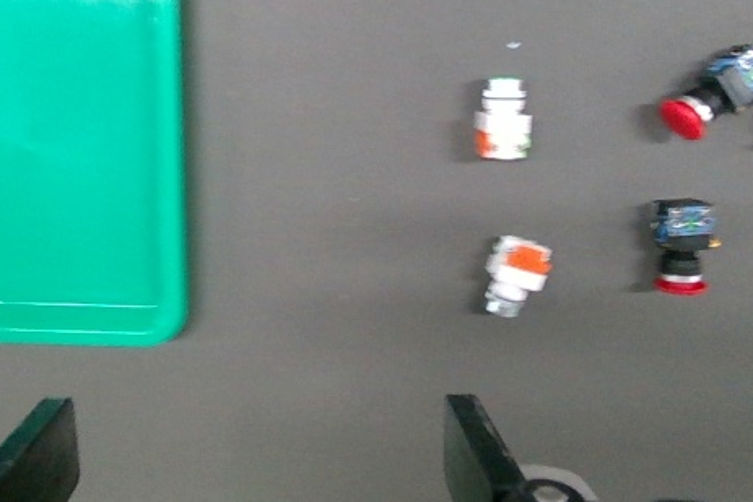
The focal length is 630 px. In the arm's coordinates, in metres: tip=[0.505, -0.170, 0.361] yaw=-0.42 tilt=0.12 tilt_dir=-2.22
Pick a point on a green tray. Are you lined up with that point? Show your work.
Green tray: at (10, 62)
Where the gripper would land: (301, 185)
Error right in the picture ≈ -0.232 m
Error up in the picture ≈ 0.105 m
Picture right, in the arm's axes = (cos(yaw), sin(yaw)) = (cos(-0.42), sin(-0.42)) = (0.913, -0.408)
Picture up, in the arm's axes = (-sin(yaw), cos(yaw)) = (0.408, 0.913)
Move = error right × picture right + error up × picture up = -0.232 × (0.913, -0.408) + 0.105 × (0.408, 0.913) = (-0.169, 0.191) m
New position = tip + move = (0.505, -0.170) + (-0.169, 0.191) = (0.336, 0.021) m
Length of the move = √((-0.169)² + 0.191²) = 0.255 m
Lined up (within 0.02 m)? 0.255 ≥ 0.02, so no
